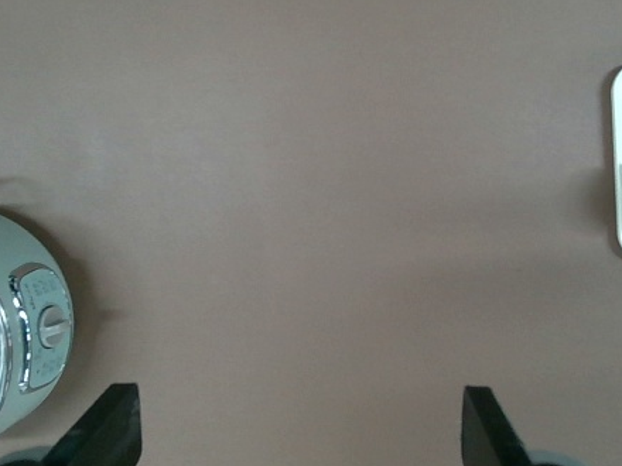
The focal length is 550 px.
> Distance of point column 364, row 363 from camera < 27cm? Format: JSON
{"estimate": false}
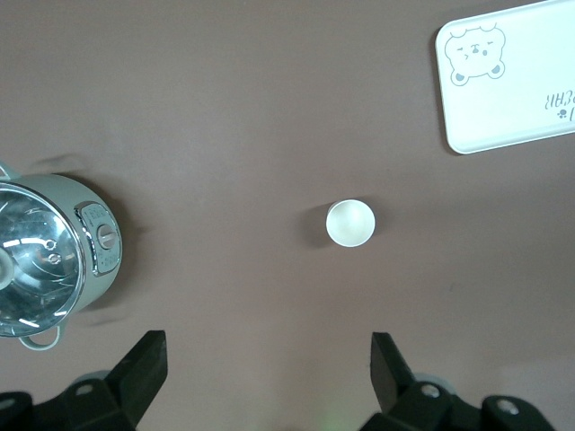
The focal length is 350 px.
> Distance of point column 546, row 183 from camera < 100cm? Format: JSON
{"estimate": true}
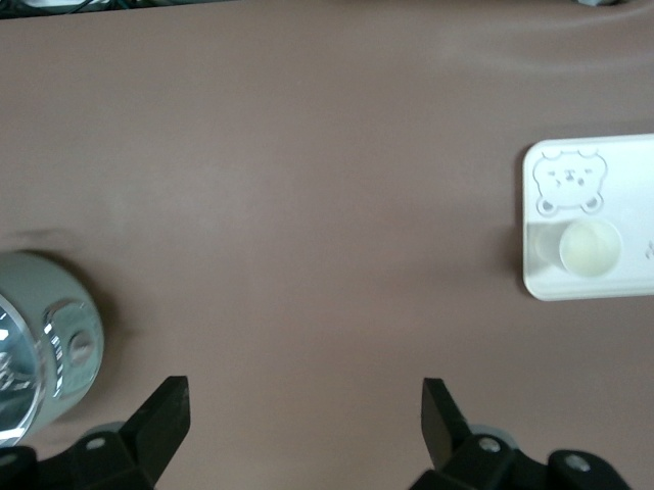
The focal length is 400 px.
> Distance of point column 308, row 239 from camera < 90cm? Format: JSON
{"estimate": true}
